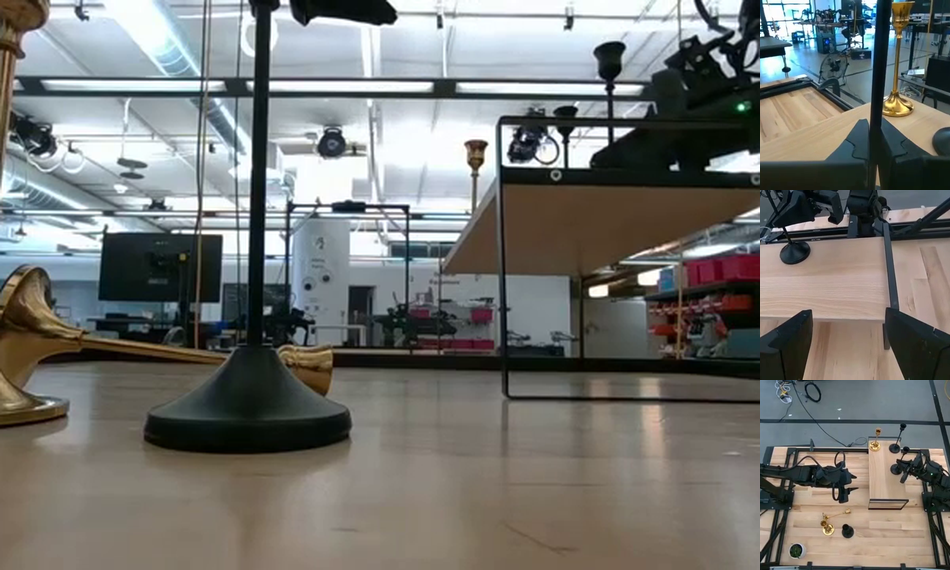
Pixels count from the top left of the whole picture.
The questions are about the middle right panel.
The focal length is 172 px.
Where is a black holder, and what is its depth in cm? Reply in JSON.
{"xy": [794, 252], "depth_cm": 36.2}
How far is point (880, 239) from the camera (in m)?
0.36
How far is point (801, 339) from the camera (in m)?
0.08
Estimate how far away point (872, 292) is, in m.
0.28
